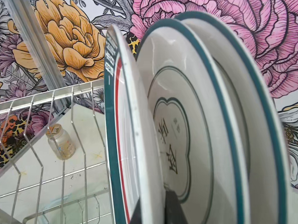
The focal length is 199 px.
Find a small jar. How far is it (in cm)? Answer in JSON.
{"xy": [60, 143], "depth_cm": 49.4}
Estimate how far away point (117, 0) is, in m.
0.395
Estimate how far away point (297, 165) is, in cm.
42.9
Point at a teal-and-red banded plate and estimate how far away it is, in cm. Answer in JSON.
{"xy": [122, 131], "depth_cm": 17.9}
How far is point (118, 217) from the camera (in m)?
0.182
